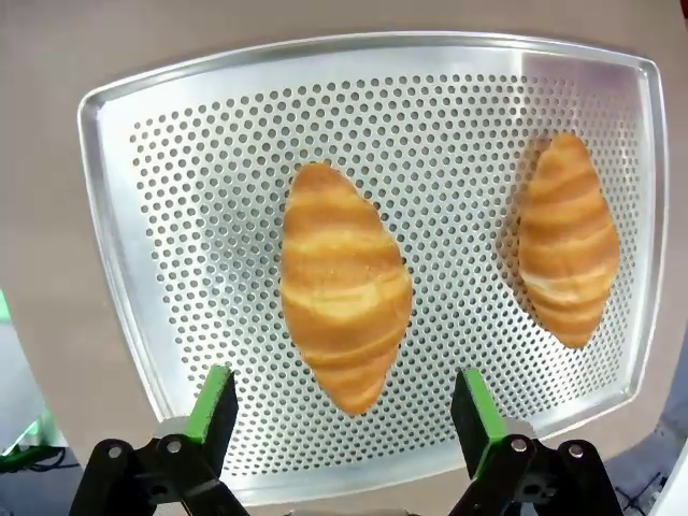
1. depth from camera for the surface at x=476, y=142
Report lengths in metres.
0.217 m
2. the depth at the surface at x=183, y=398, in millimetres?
240 mm
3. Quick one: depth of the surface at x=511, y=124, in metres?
0.216 m
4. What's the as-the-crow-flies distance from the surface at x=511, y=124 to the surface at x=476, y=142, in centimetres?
2.8 cm
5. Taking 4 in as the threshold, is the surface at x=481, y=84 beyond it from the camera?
yes
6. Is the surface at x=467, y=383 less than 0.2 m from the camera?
yes
